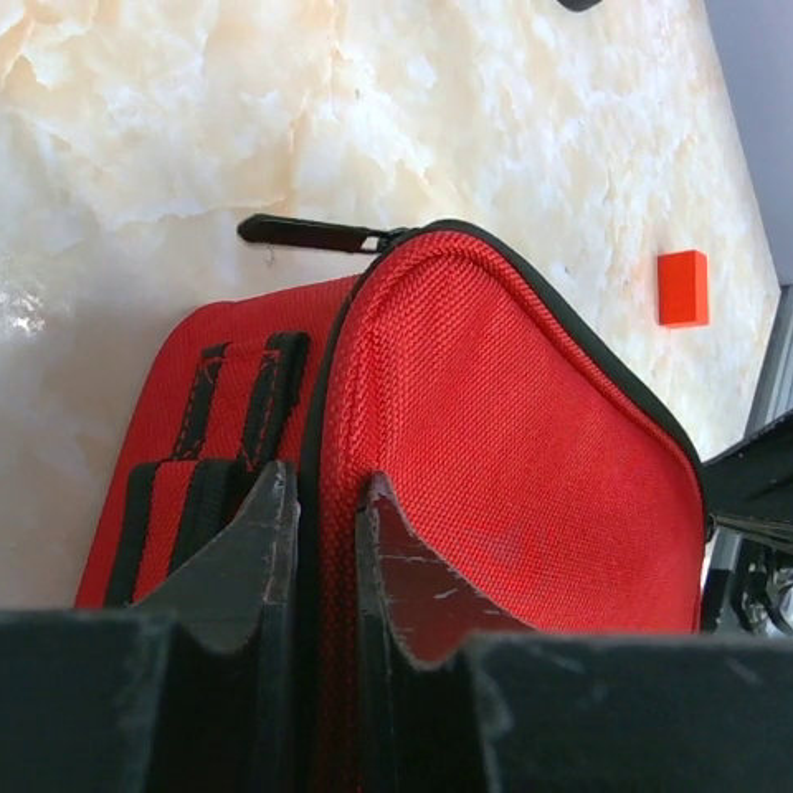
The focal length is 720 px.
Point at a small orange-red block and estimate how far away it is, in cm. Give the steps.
Position in the image: (681, 265)
Edge pixels: (683, 251), (683, 326)
Size in the image = 326 - 251 = 75 px
Physical size ≈ 5.2 cm
Depth = focal length · physical size / size in the image = 720 · 5.2 / 75 = 49.9 cm
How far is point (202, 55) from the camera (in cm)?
23.2
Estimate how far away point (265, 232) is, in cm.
24.8
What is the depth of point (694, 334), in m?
0.555
